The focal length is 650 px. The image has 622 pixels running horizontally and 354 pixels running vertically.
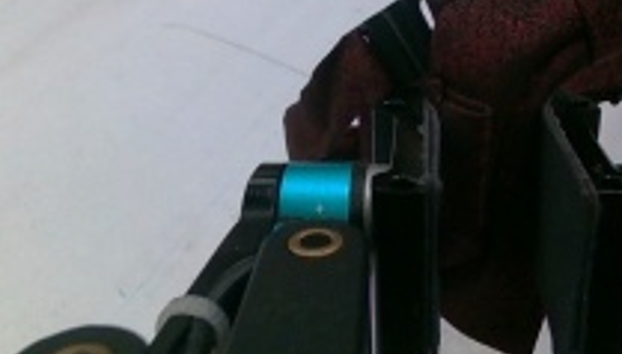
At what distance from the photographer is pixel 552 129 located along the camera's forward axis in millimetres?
83

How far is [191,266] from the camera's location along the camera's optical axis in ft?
0.861

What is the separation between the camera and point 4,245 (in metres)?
0.278

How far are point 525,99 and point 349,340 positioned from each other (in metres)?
0.047

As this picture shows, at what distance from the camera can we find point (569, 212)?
0.076 metres

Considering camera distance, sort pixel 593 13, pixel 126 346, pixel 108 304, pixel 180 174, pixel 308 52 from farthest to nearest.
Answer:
pixel 308 52, pixel 180 174, pixel 108 304, pixel 593 13, pixel 126 346

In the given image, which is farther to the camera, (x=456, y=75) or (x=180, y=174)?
(x=180, y=174)

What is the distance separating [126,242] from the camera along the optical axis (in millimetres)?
273

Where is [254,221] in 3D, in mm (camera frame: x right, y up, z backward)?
(-7, -5, -85)

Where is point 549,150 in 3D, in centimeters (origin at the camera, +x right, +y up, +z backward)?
(3.2, 0.4, -8.4)

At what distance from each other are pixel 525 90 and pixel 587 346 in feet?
0.113

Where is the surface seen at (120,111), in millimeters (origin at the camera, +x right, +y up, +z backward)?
(-86, 31, -316)

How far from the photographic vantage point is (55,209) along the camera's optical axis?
0.286 m

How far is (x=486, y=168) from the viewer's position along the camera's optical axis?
90 mm

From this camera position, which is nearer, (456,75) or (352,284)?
(352,284)

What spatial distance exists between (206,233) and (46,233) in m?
0.064

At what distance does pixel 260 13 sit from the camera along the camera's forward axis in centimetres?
34.9

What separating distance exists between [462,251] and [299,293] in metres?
0.041

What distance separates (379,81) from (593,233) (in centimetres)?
4.1

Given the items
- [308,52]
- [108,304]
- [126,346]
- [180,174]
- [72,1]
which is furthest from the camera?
[72,1]

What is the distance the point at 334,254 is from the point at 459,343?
177 millimetres

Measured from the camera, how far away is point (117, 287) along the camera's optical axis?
0.261m

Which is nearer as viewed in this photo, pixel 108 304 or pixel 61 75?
pixel 108 304
